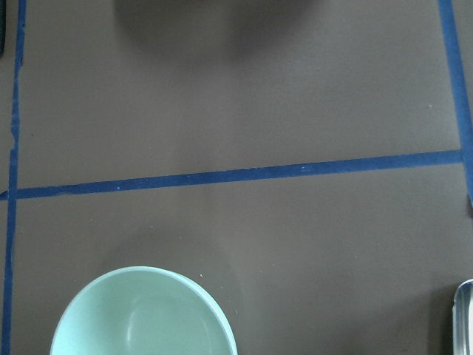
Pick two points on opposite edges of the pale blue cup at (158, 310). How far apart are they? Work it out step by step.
Physical size ≈ 11.4 cm
Opposite edges: (65, 310), (222, 310)
Size in the image = 222 - 65 = 157 px
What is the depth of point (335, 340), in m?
0.26
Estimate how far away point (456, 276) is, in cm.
24.7
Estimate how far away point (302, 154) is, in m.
0.28
